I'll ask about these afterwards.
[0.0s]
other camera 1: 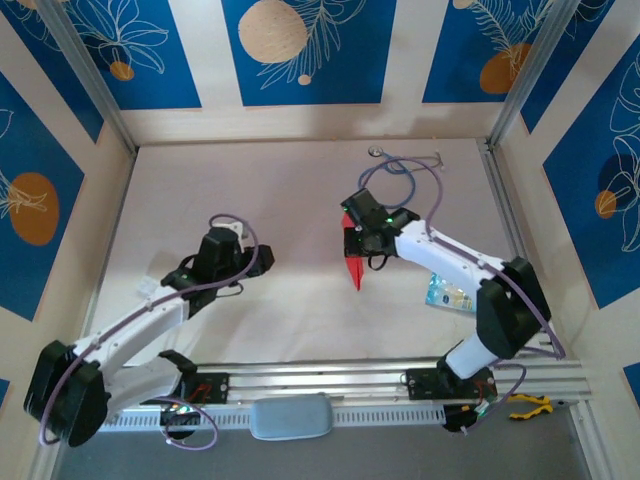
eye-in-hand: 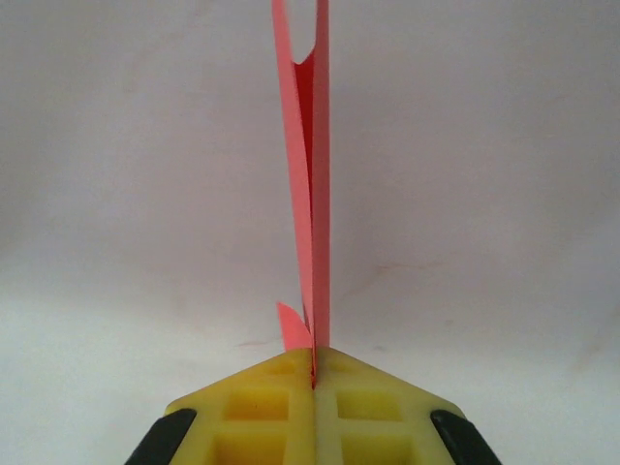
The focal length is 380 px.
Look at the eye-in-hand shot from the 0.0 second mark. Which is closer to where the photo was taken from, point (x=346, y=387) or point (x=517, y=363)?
point (x=346, y=387)
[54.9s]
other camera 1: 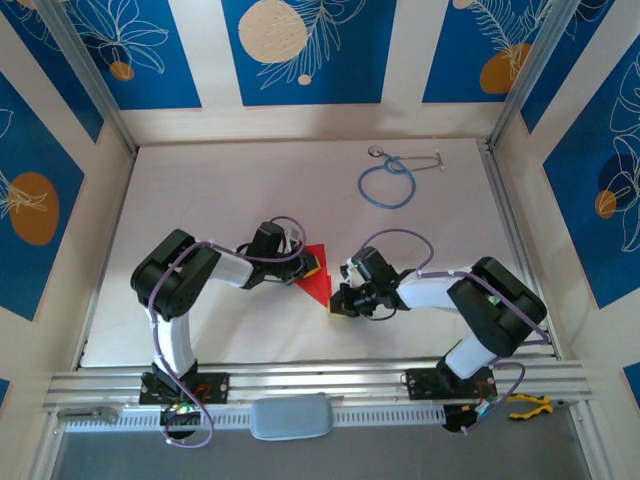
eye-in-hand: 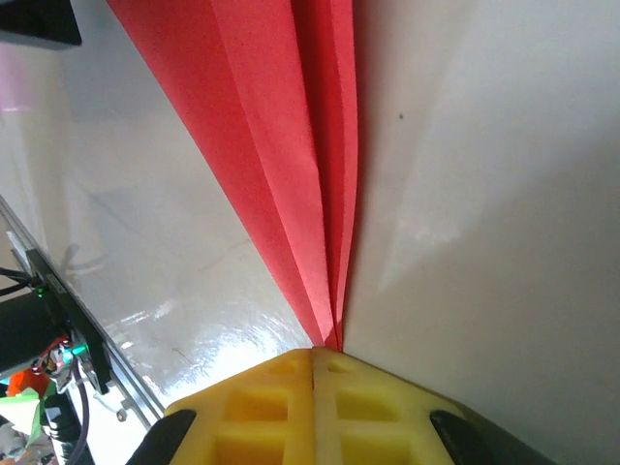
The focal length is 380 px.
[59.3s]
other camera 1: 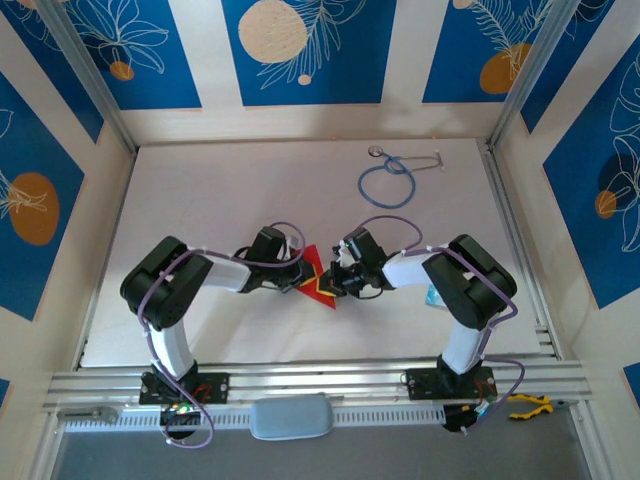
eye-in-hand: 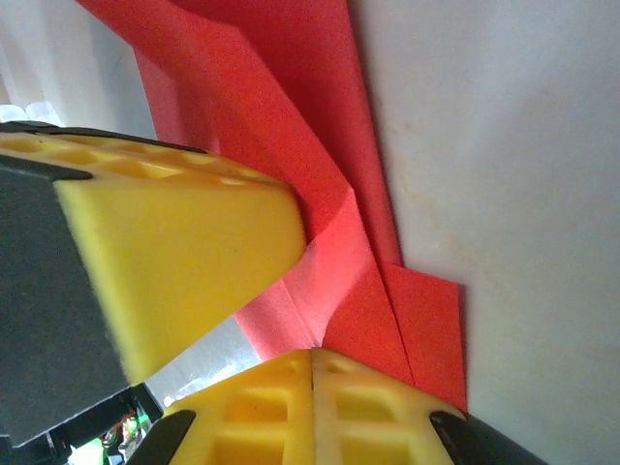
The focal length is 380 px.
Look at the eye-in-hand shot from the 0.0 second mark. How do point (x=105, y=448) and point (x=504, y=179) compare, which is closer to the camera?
point (x=504, y=179)
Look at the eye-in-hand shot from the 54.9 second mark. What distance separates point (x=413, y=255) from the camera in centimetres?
6.5
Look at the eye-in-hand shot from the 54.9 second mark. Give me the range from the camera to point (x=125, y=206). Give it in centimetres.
16.3
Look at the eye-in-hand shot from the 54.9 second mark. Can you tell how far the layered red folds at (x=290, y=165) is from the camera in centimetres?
7.5
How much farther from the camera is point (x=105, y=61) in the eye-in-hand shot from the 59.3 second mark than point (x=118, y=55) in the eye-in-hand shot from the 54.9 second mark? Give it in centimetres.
2.9
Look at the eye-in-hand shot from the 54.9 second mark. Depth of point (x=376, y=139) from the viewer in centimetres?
6.3
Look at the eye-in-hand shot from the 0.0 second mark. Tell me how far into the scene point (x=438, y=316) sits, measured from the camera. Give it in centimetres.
18.8
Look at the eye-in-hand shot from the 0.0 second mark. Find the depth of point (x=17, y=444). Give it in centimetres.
21.9
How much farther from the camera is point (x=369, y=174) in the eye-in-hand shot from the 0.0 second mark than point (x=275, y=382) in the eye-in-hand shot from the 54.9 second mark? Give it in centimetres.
11.6
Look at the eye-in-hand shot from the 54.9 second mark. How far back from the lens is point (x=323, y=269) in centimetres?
7.9
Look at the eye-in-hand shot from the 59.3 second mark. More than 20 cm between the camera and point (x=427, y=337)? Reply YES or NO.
NO
